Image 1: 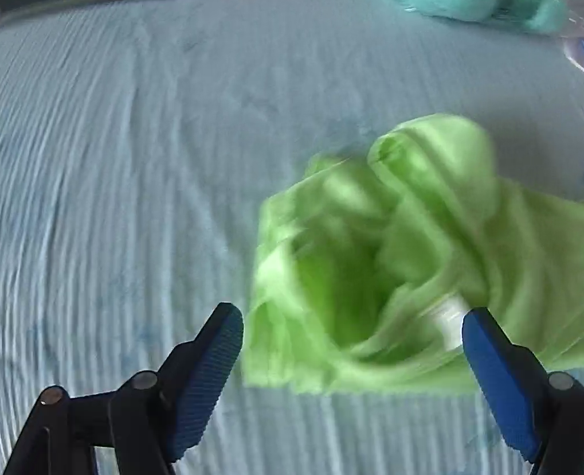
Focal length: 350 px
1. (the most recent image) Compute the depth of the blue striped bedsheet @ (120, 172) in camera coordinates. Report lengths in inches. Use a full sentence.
In camera coordinates, the blue striped bedsheet @ (120, 172) has a depth of 8.7 inches.
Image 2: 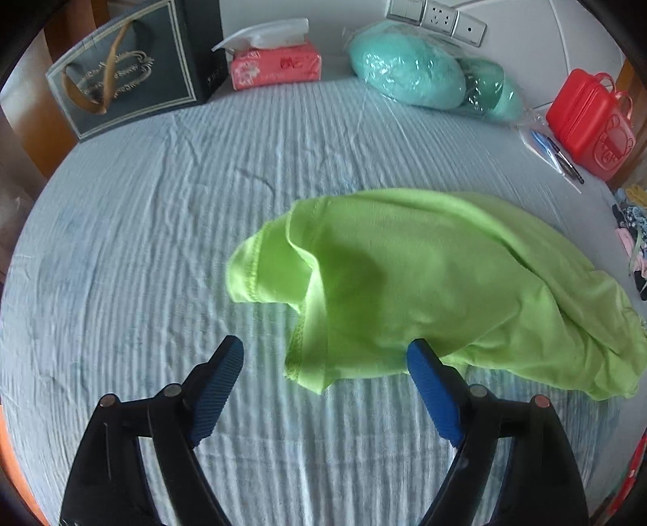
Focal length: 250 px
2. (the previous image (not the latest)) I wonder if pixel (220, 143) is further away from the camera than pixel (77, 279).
yep
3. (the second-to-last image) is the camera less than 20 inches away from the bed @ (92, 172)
yep
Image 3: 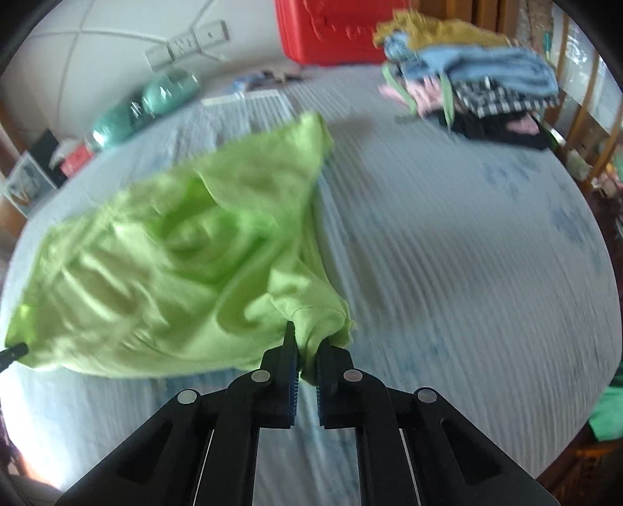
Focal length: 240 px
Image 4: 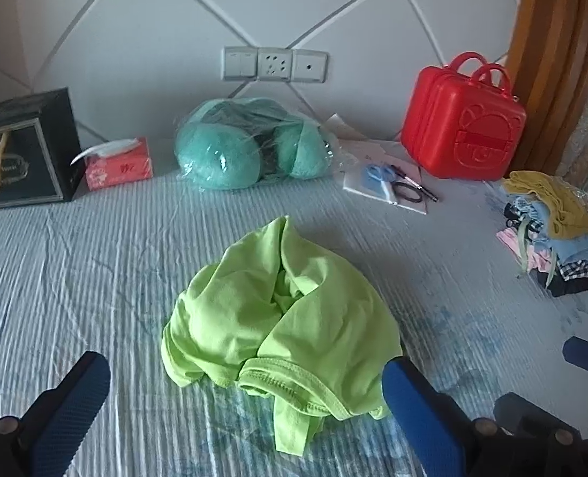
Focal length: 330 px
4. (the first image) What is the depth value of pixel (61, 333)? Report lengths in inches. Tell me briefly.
The depth of pixel (61, 333) is 7.2 inches.
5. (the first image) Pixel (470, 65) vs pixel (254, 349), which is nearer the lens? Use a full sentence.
Comparing pixel (470, 65) with pixel (254, 349), the nearer to the camera is pixel (254, 349).
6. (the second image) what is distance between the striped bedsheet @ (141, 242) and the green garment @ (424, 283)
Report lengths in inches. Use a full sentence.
From the striped bedsheet @ (141, 242) to the green garment @ (424, 283) it is 8.2 inches.
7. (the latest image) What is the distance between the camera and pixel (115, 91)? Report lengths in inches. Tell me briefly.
The camera is separated from pixel (115, 91) by 25.7 inches.
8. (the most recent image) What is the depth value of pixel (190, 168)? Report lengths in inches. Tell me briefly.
Looking through the camera, pixel (190, 168) is about 19.7 inches away.
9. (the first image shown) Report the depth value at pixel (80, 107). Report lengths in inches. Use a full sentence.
Relative to the camera, pixel (80, 107) sits at a depth of 9.3 inches.
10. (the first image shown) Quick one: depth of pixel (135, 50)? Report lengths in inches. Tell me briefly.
Pixel (135, 50) lies at roughly 10.2 inches from the camera.
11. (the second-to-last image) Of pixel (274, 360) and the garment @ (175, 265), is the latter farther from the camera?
yep
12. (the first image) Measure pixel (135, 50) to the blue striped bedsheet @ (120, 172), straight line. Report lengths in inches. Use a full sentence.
The distance of pixel (135, 50) from the blue striped bedsheet @ (120, 172) is about 5.0 inches.
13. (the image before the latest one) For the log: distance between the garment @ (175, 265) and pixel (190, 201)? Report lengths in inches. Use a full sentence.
Measured in 3D, the distance from the garment @ (175, 265) to pixel (190, 201) is 2.8 inches.
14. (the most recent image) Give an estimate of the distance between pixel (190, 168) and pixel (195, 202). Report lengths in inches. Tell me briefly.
Between pixel (190, 168) and pixel (195, 202), the distance is 2.3 inches.
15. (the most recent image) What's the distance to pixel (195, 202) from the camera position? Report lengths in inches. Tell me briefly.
Judging by eye, pixel (195, 202) is 20.4 inches from the camera.
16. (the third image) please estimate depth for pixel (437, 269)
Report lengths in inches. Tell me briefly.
The camera is separated from pixel (437, 269) by 6.8 inches.
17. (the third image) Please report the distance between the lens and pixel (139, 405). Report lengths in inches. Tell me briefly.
In camera coordinates, pixel (139, 405) has a depth of 5.7 inches.
